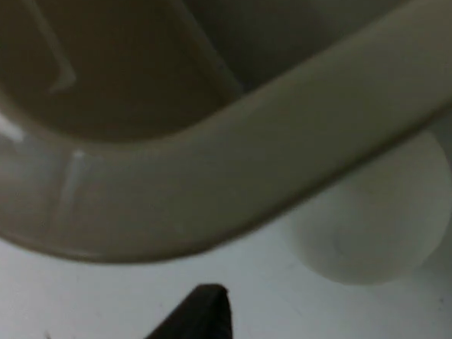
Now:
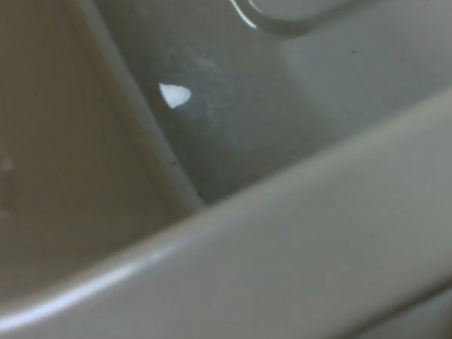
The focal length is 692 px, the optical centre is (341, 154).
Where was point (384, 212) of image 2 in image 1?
[397, 60]
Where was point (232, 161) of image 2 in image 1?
[268, 63]
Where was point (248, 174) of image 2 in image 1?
[281, 73]
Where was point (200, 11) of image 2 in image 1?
out of view
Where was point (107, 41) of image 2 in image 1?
out of view
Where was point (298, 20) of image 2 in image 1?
out of view
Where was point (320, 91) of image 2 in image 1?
out of view
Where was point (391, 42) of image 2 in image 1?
out of view
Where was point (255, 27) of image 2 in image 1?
out of view
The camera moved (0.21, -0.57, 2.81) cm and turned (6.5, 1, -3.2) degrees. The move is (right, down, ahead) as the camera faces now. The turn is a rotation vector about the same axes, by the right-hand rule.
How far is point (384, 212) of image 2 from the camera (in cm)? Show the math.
Same point in image 1: (397, 60)
Lens distortion: small
With the camera's turn undone = (397, 60) rotated by (-6.5, -1, 3.2) degrees = (387, 142)
Shift in y = 142 - 212 = -70 px
Pixels from centre = 142 - 154 = -12 px
Depth = (focal length * move down - pixels from centre * move ahead) / shift = (692 * (-0.57) - (-12) * 2.81) / (-70) = (-394.44 - (-33.72)) / (-70) = -360.72 / (-70) = 5.2 cm
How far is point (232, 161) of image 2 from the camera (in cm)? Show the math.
Same point in image 1: (268, 63)
Lens distortion: small
With the camera's turn undone = (268, 63) rotated by (-6.5, -1, 3.2) degrees = (259, 138)
Shift in x = 259 - 232 = 27 px
Pixels from centre = 259 - 341 = -82 px
Depth = (focal length * move right - pixels from centre * move ahead) / shift = (692 * 0.21 - (-82) * 2.81) / 27 = (145.32 - (-230.42)) / 27 = 375.74 / 27 = 13.9 cm
